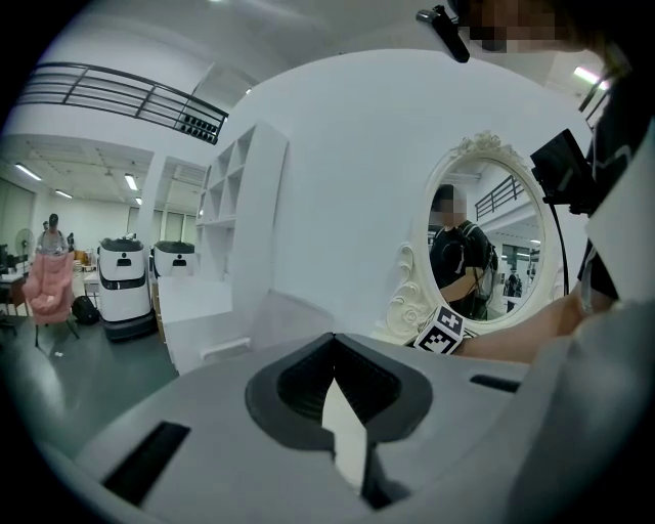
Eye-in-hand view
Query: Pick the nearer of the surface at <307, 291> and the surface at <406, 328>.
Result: the surface at <406, 328>
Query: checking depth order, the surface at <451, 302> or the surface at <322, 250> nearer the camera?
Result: the surface at <451, 302>
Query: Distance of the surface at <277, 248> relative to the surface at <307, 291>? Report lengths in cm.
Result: 33.2cm
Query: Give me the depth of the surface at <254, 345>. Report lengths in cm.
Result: 74.7cm
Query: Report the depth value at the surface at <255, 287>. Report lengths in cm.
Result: 83.8cm
